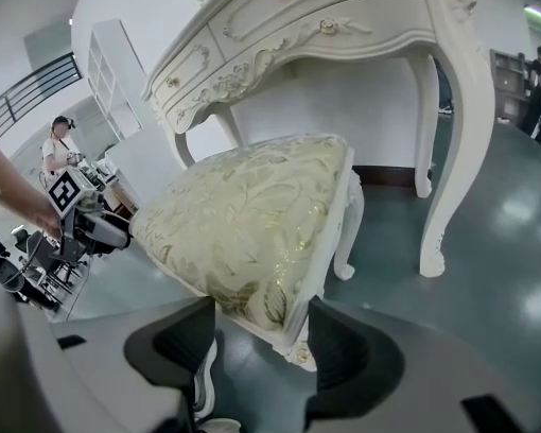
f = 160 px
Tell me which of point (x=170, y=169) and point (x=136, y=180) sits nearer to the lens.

Point (x=136, y=180).

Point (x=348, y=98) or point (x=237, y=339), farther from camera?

Point (x=348, y=98).

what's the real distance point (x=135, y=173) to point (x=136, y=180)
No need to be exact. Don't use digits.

Six centimetres.

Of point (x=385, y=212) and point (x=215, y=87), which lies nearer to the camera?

Point (x=215, y=87).

